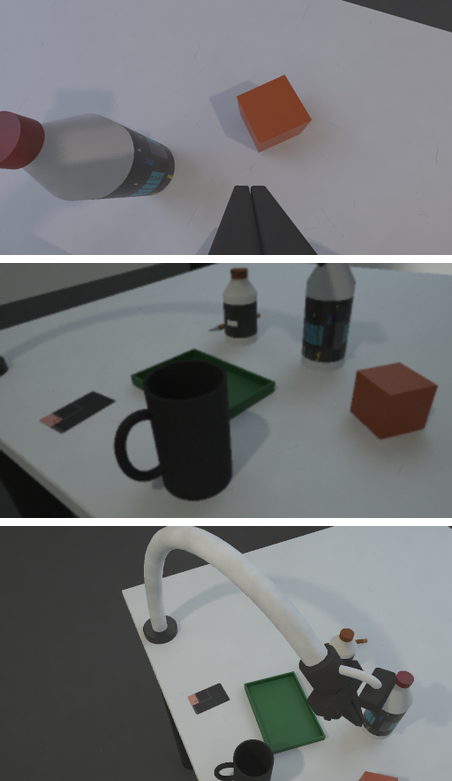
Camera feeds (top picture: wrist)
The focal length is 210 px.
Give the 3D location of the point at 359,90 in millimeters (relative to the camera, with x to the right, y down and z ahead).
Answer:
(177, -49, 277)

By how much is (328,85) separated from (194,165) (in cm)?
21.1

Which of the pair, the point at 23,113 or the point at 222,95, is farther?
the point at 23,113

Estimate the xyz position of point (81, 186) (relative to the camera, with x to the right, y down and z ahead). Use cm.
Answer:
(-9.9, 4.0, 14.3)

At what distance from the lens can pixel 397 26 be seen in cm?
29.5

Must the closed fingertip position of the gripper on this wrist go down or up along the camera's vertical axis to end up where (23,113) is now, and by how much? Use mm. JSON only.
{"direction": "up", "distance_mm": 52}

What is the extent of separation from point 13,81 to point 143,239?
356mm

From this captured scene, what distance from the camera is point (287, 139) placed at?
0.877ft

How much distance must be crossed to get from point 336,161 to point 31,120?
28.5cm

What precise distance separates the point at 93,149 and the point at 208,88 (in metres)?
0.189

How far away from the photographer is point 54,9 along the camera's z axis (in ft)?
1.297

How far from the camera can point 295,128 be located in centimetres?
21.9

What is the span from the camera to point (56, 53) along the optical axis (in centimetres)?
36.4

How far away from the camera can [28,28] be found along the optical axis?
0.390 meters

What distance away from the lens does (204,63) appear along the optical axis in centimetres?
31.9

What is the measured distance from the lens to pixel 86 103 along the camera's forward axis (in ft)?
1.074

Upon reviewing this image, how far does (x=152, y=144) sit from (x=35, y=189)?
222 millimetres

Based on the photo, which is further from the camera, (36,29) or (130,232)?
(36,29)

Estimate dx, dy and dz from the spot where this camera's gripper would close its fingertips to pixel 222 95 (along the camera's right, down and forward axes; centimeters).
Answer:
(-1.6, -7.5, 21.2)

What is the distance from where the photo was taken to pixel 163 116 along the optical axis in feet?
0.996

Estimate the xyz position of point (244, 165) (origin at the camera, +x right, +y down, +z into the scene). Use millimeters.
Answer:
(24, 49, 269)

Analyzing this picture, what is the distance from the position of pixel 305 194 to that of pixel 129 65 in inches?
12.58

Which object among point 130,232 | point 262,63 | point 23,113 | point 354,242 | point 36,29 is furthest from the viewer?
point 36,29

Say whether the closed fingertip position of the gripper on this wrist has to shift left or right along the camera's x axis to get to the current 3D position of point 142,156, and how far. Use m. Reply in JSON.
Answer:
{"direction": "left", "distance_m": 0.085}

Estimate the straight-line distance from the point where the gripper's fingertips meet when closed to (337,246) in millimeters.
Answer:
209

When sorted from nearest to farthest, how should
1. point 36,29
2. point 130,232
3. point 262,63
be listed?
point 130,232, point 262,63, point 36,29
